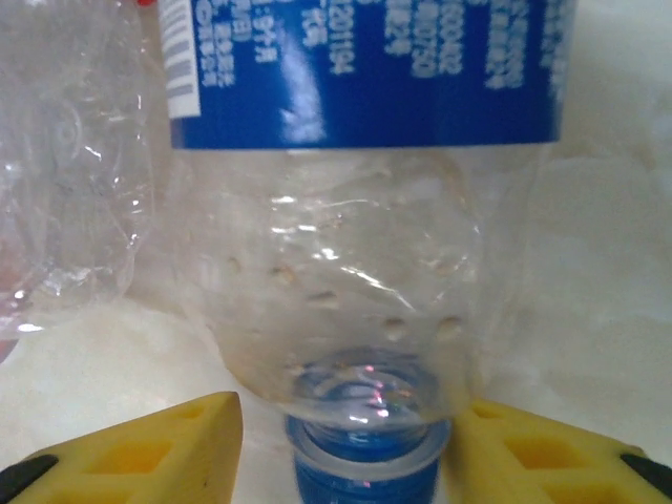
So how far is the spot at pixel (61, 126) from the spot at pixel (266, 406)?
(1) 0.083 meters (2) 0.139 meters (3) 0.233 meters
(1) 0.083 meters
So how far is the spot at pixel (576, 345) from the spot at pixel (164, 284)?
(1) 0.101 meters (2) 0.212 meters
(1) 0.101 meters
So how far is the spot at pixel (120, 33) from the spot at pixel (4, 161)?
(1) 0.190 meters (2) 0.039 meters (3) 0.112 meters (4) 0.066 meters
(2) 0.039 meters
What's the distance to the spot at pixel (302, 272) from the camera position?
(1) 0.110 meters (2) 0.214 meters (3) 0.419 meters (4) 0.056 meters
(4) 0.056 meters
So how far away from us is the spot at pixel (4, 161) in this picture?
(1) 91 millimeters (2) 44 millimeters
(1) 91 millimeters
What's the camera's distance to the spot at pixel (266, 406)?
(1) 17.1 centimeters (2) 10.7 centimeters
(2) 10.7 centimeters
